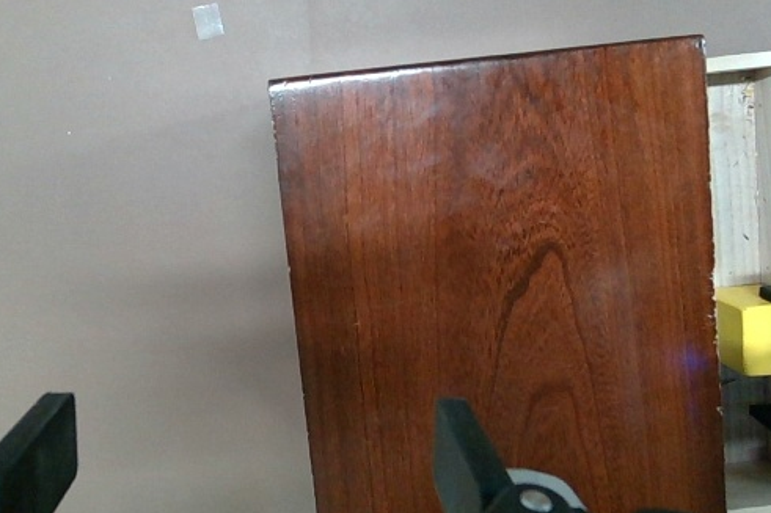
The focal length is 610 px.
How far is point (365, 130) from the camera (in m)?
0.358
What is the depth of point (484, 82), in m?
0.355
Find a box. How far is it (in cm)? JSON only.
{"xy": [495, 300], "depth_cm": 36.7}
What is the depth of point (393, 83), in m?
0.355
